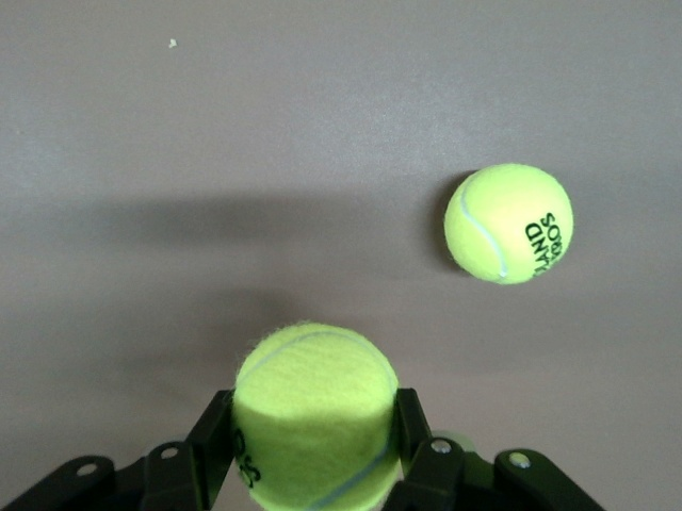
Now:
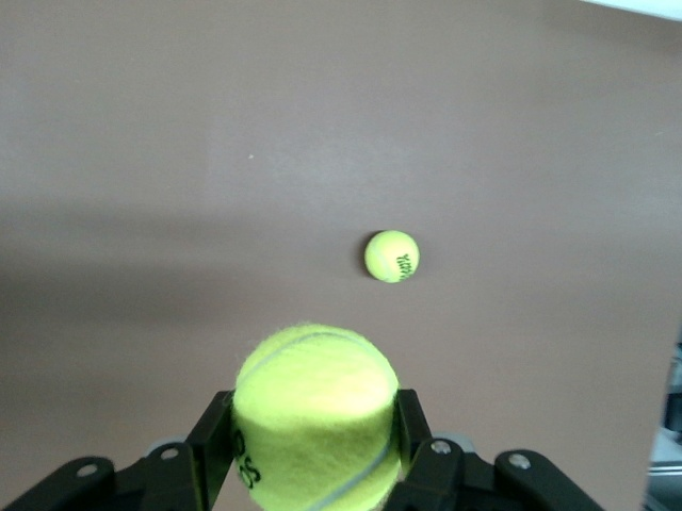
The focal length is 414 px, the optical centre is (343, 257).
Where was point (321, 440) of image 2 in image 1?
moved
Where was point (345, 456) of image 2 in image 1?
moved
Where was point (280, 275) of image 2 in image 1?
[271, 286]
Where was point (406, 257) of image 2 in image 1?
[549, 221]
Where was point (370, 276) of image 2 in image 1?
[459, 271]
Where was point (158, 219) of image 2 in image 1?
[13, 202]
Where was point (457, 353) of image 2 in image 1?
[654, 408]
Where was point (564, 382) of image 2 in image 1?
out of view
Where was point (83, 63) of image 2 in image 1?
out of view
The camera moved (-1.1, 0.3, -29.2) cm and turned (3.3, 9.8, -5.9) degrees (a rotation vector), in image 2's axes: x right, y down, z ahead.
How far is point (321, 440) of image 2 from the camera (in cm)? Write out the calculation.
In image 1: it moved, so can't triangulate
Estimated depth ≈ 12.6 cm
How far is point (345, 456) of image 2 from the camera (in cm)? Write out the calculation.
In image 1: it moved, so can't triangulate
Estimated depth ≈ 12.6 cm
